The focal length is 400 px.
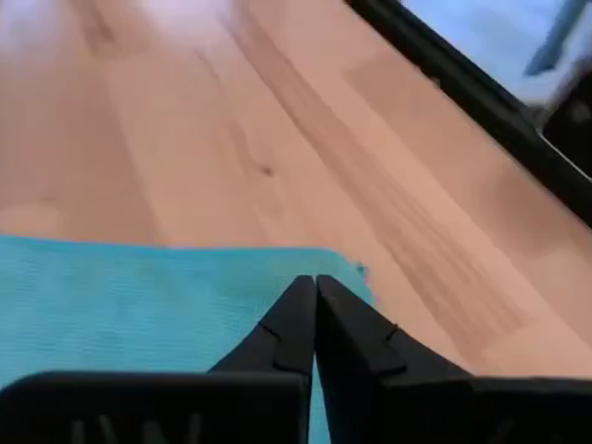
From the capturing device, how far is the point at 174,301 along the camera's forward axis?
18.0 centimetres

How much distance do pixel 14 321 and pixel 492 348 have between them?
0.21m

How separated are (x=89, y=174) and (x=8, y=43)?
0.542 feet

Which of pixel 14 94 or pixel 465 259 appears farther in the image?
pixel 14 94

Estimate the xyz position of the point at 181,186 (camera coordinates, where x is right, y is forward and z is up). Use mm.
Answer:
(-63, 216, 19)

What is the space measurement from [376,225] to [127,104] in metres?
0.18

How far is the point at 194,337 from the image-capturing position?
17.1cm

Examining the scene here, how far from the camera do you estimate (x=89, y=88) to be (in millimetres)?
262

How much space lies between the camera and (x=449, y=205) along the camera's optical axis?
0.21 meters

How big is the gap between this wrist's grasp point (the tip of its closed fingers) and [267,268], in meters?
0.08

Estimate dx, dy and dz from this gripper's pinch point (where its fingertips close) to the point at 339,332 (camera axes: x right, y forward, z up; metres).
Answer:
(0.004, -0.033, -0.001)

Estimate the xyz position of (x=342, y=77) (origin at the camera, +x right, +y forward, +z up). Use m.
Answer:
(0.030, 0.264, 0.095)

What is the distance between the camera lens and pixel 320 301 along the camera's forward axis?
0.09m

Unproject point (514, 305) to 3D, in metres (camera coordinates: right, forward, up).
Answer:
(0.096, 0.179, -0.037)

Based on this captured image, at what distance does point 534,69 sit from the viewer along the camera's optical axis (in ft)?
0.85

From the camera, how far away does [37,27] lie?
0.30m

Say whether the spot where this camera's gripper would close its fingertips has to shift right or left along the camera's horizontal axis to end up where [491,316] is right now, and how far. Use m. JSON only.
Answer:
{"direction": "right", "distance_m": 0.080}

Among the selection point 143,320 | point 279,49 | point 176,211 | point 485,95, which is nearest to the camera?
point 143,320

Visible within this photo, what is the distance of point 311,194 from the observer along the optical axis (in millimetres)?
213

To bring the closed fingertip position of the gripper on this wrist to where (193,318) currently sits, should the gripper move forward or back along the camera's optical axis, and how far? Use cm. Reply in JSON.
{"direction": "forward", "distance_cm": 6.6}

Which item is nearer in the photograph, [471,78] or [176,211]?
[176,211]

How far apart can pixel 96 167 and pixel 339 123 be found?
0.474 ft

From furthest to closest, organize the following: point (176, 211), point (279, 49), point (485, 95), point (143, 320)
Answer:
point (279, 49) > point (485, 95) > point (176, 211) > point (143, 320)

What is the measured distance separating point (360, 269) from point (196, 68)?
18.1 centimetres

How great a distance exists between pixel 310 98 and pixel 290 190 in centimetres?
7.4

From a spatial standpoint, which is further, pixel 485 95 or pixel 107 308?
pixel 485 95

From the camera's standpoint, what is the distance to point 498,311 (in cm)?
17.7
